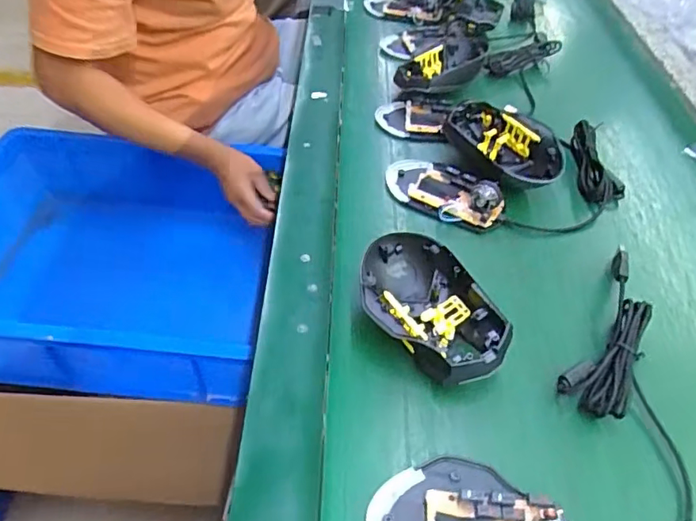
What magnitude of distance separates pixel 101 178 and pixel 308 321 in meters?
0.62

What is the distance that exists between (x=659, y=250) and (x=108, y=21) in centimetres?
66.9

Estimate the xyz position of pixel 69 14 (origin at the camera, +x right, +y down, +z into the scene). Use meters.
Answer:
(-0.324, -0.287, 0.619)

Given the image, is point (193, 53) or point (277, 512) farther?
point (193, 53)

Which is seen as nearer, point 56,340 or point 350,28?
point 56,340

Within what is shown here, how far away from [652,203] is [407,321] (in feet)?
0.94

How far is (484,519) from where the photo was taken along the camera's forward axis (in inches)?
11.55

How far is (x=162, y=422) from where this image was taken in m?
0.71

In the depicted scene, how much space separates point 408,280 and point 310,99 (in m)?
0.29

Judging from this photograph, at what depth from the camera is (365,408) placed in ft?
1.14

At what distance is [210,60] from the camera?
819 mm

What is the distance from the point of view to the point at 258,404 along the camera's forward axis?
0.35 metres

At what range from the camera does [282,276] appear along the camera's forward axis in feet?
1.36

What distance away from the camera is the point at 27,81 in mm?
1898

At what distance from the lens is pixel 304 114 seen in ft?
1.89

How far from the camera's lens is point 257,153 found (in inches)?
33.15

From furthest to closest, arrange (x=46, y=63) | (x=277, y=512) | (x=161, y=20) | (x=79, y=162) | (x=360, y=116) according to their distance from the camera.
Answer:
(x=79, y=162)
(x=161, y=20)
(x=46, y=63)
(x=360, y=116)
(x=277, y=512)

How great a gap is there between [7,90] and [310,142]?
182.0cm

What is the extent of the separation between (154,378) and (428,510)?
1.549 ft

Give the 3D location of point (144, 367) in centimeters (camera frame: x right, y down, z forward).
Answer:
(-24.9, 13.1, 65.0)

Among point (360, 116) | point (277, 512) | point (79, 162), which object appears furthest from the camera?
point (79, 162)

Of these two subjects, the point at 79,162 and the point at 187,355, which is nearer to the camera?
the point at 187,355

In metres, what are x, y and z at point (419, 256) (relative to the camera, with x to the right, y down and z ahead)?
(0.054, -0.003, 0.400)
